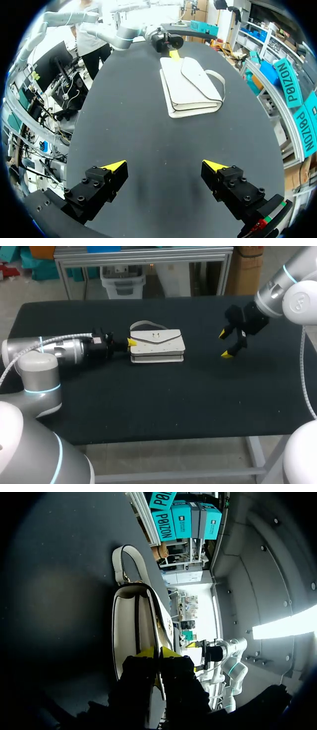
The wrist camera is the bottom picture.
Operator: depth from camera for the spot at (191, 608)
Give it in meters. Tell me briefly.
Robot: It's 5.42 m away.
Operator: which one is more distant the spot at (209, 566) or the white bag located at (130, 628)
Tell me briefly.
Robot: the spot at (209, 566)
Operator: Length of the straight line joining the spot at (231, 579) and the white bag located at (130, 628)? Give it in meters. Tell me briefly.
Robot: The distance is about 5.26 m.
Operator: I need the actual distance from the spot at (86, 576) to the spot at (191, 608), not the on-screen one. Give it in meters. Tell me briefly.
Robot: Close to 5.64 m.
